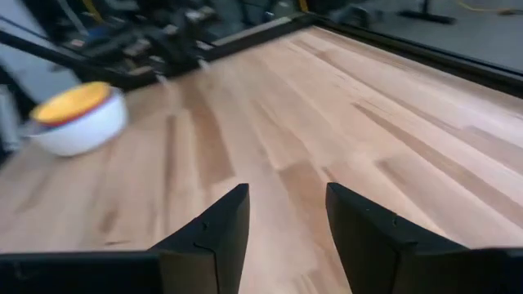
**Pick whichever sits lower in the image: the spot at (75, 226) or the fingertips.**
the spot at (75, 226)

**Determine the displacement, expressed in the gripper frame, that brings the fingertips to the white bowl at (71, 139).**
left 326 mm; down 79 mm; forward 300 mm

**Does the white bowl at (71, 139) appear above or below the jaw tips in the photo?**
above

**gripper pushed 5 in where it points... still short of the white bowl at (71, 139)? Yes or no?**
yes

